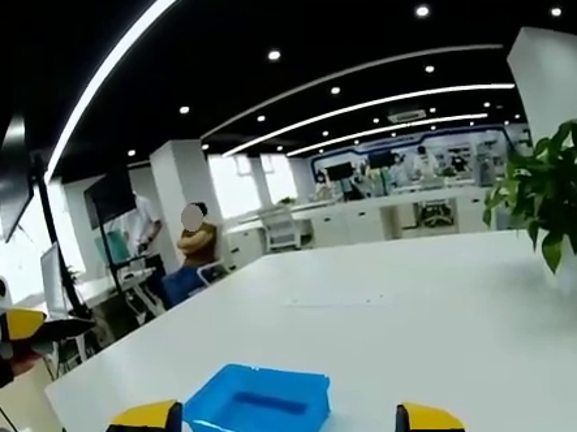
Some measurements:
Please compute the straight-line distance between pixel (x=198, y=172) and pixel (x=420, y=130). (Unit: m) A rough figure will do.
Around 4.39 meters
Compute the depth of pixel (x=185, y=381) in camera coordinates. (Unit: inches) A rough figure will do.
Around 16 inches
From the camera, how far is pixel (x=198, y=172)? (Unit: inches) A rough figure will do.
Around 157 inches
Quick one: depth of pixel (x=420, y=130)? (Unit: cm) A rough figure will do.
Around 517 centimeters
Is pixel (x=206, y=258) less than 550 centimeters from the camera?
Yes
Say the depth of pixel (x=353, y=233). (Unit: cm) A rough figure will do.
Around 266 centimeters
